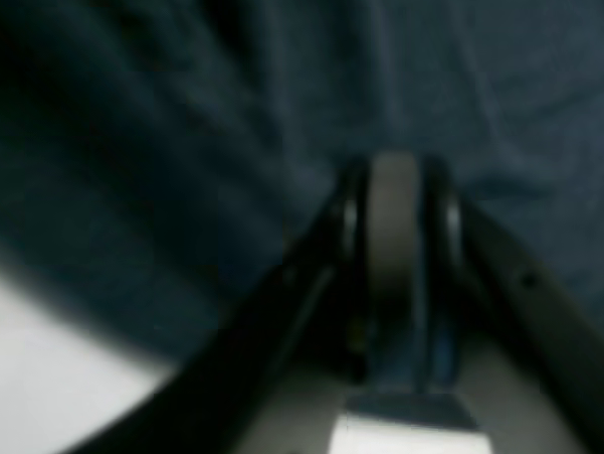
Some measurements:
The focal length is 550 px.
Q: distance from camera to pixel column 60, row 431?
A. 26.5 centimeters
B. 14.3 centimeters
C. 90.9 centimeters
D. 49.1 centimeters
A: B. 14.3 centimeters
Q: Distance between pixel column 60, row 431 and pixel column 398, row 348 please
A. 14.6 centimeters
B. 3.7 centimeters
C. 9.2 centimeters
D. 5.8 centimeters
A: C. 9.2 centimeters
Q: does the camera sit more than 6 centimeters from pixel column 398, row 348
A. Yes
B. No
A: A. Yes
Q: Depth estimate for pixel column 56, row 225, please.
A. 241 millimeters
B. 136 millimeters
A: B. 136 millimeters
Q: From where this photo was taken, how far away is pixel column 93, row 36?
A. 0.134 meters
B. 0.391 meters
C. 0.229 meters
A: A. 0.134 meters
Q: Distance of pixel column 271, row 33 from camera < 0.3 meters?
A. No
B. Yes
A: B. Yes
